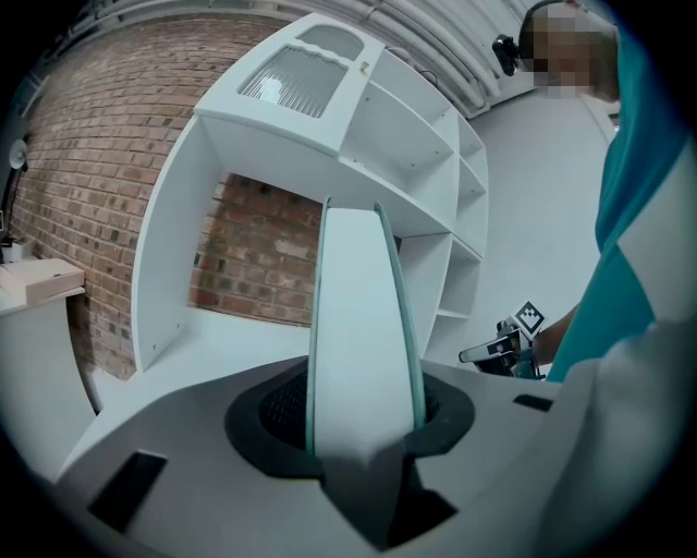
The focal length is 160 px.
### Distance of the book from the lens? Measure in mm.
90 millimeters

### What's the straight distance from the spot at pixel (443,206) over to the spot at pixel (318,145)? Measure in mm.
442 millimeters

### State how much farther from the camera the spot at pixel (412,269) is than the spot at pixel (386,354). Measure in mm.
497 millimeters

